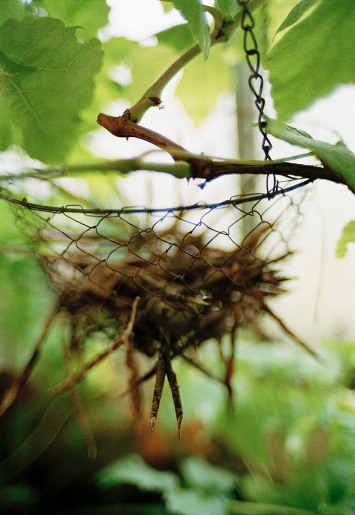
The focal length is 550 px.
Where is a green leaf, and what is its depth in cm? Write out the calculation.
Location: (320, 148)
Opposite edges: (264, 117), (354, 170)
Apparent span = √((354 - 264)² + (170 - 117)²) = 104 px
Real span ≈ 8.3 cm
Depth = focal length × real span / apparent span = 550 × 8.3 / 104 = 43.9 cm
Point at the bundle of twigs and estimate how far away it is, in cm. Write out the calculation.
Location: (166, 298)
Opposite edges: (61, 310), (284, 279)
Apparent span = √((284 - 61)² + (310 - 279)²) = 225 px
Real span ≈ 24.0 cm
Depth = focal length × real span / apparent span = 550 × 24.0 / 225 = 58.7 cm
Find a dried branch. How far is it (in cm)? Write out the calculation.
Location: (206, 162)
Opposite edges: (97, 121), (344, 183)
Apparent span = √((344 - 97)² + (183 - 121)²) = 255 px
Real span ≈ 20.9 cm
Depth = focal length × real span / apparent span = 550 × 20.9 / 255 = 45.1 cm
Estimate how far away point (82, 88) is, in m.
0.543
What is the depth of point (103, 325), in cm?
63.1
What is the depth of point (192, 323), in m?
0.576
